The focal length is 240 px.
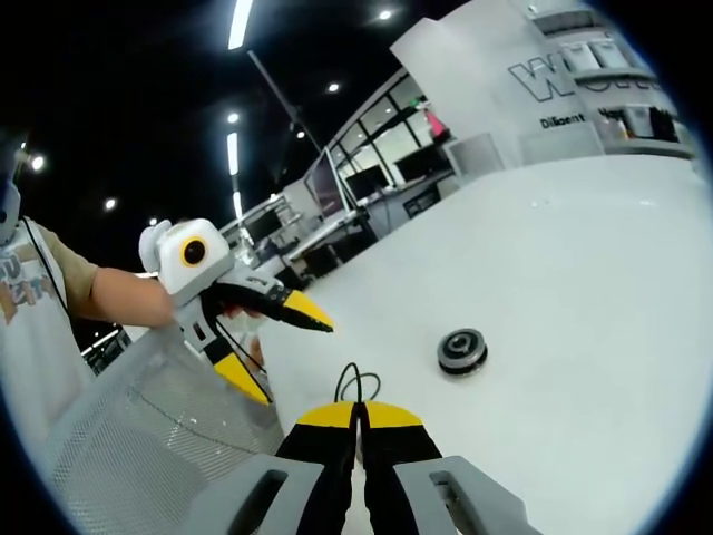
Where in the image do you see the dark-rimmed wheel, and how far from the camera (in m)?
(462,349), 0.167 m

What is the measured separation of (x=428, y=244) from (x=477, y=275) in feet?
0.699

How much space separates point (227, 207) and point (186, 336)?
16.338ft

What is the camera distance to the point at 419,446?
0.200 feet

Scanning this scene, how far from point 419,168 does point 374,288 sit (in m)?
3.083

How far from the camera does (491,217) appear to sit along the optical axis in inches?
17.20

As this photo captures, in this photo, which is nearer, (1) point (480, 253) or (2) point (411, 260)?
(1) point (480, 253)

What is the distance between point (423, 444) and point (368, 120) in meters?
4.491

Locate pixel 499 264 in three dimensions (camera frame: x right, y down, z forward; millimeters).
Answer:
(188, -25, 276)

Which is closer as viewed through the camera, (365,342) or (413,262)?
(365,342)

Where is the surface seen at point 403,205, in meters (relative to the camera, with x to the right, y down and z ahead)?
(0.404, -0.709, 2.037)

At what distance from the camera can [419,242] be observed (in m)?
0.529

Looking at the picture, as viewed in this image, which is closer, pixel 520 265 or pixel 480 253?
pixel 520 265

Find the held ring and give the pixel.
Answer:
(357, 385)

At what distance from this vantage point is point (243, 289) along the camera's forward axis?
0.203 metres

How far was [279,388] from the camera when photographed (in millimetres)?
279

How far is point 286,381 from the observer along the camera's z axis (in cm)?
28.4

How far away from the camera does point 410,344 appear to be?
0.780 ft

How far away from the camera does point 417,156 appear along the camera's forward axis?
9.369ft
